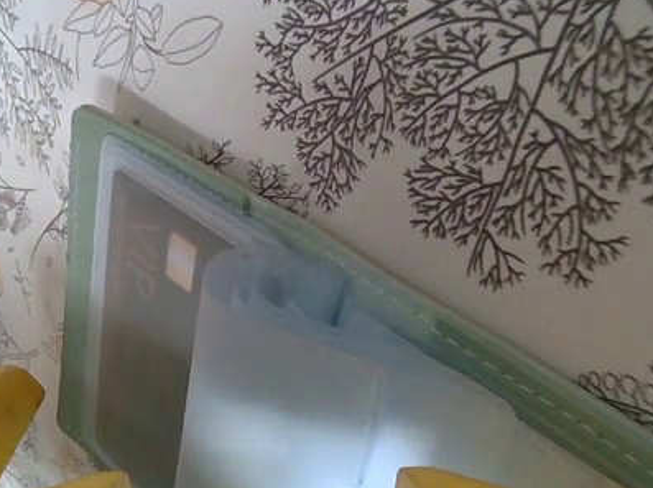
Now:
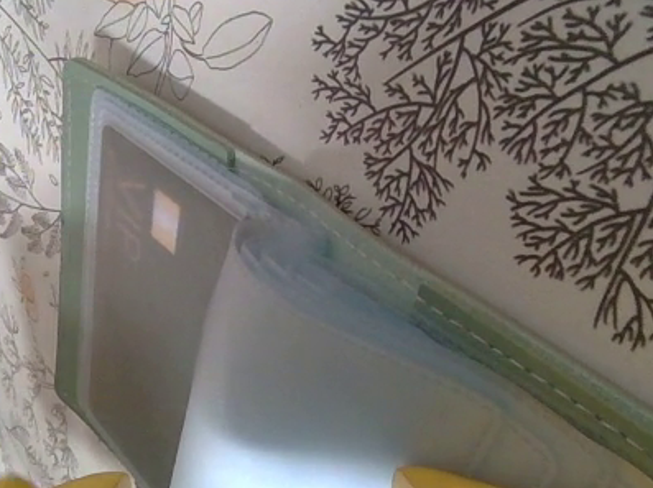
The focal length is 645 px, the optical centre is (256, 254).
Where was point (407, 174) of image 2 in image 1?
[329, 156]
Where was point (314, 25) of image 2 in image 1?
[257, 30]
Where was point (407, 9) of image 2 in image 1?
[330, 21]
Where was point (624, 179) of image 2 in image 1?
[486, 160]
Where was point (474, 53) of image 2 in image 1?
[381, 59]
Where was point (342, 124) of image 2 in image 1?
[279, 113]
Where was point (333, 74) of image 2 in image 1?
[272, 72]
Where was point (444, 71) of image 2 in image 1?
[359, 72]
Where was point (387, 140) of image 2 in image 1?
[314, 127]
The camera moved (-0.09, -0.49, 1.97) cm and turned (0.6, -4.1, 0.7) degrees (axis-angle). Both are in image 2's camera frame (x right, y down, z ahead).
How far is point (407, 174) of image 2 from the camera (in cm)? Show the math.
In image 1: (329, 156)
Lens distortion: small
With the camera's turn undone = (329, 156) rotated by (-0.6, 4.1, -0.7) degrees = (375, 161)
Disparity in x = 375 − 407 = -32 px
Pixels from centre = 375 − 256 = 119 px
Depth = (focal length × move right − pixels from centre × move ahead) ÷ disparity = (645 × (-0.09) − 119 × 1.97) ÷ (-32) = (-58.05 − 234.43) ÷ (-32) = -292.48 ÷ (-32) = 9.1 cm
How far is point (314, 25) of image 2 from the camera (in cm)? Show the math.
In image 1: (257, 30)
Lens distortion: small
With the camera's turn undone = (257, 30) rotated by (-0.6, 4.1, -0.7) degrees = (300, 37)
Disparity in x = 300 − 314 = -14 px
Pixels from centre = 300 − 256 = 44 px
Depth = (focal length × move right − pixels from centre × move ahead) ÷ disparity = (645 × (-0.09) − 44 × 1.97) ÷ (-14) = (-58.05 − 86.68) ÷ (-14) = -144.73 ÷ (-14) = 10.3 cm
